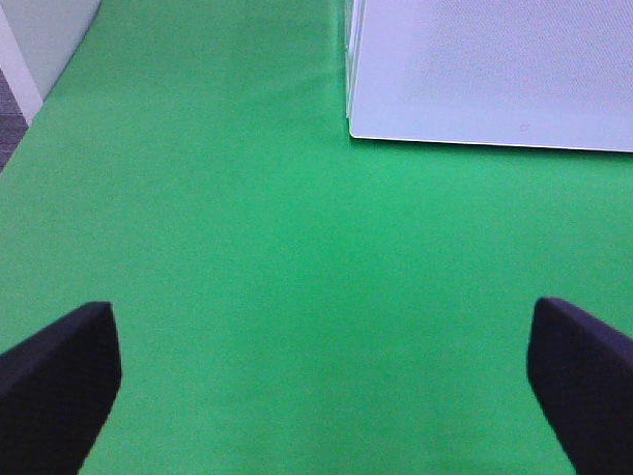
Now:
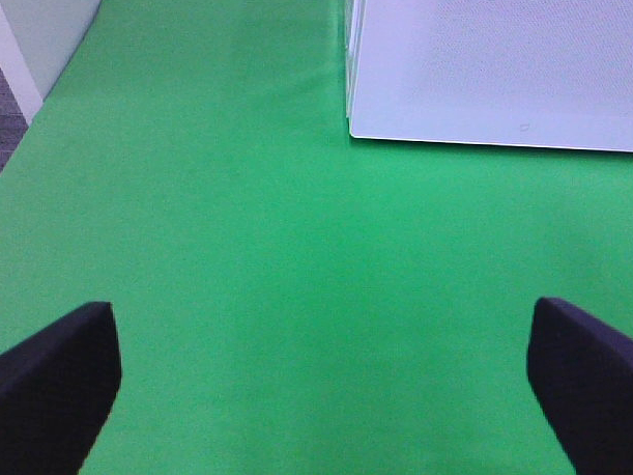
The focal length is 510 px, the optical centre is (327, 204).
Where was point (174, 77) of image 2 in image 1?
[174, 77]
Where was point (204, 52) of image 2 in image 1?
[204, 52]
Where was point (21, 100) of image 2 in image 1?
[21, 100]
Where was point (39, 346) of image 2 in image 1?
on the gripper
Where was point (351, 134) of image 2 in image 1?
[351, 134]
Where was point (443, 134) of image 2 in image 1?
[443, 134]
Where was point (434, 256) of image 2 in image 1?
[434, 256]
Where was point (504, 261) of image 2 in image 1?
[503, 261]
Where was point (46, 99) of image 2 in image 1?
[46, 99]
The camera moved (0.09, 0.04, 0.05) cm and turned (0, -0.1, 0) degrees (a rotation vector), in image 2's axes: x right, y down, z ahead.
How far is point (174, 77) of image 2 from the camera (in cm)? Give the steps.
Match in image 1: (174, 77)
Lens distortion: small
Without the rotation = (174, 77) rotated by (0, 0.1, 0) degrees = (175, 77)
Shift in x = 175 - 174 = 1 px, too small to triangulate
Depth ≈ 60.8 cm
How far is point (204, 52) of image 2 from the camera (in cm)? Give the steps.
Match in image 1: (204, 52)
Lens distortion: small
Without the rotation = (204, 52) rotated by (0, 0.1, 0) degrees = (205, 52)
Shift in x = 205 - 204 = 1 px, too small to triangulate
Depth ≈ 64.4 cm
